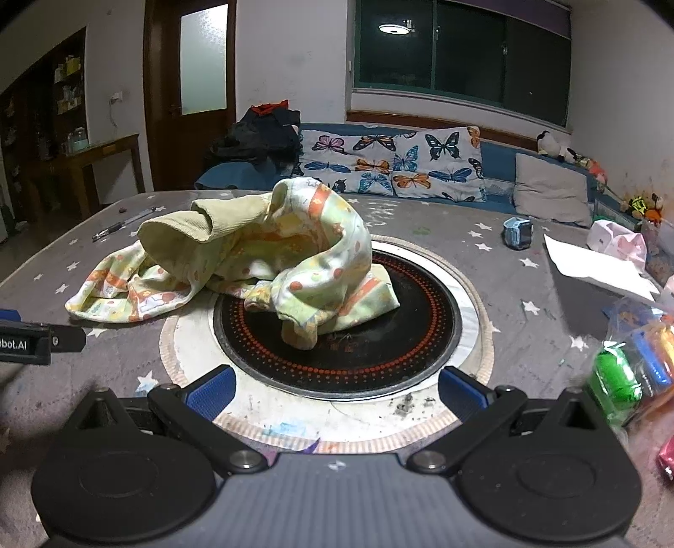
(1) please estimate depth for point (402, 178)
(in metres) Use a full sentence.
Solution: The range from the camera to point (402, 178) is 1.689 metres.
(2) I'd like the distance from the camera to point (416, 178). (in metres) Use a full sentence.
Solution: Point (416, 178) appears at a camera distance of 1.684 metres.
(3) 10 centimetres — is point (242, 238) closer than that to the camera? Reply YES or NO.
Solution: NO
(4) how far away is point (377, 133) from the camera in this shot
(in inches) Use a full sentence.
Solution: Relative to the camera, point (377, 133) sits at a depth of 67.2 inches.
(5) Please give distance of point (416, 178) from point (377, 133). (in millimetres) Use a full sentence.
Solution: As the crow flies, point (416, 178) to point (377, 133) is 368 millimetres.
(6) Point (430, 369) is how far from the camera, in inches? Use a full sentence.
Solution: In camera coordinates, point (430, 369) has a depth of 8.8 inches.
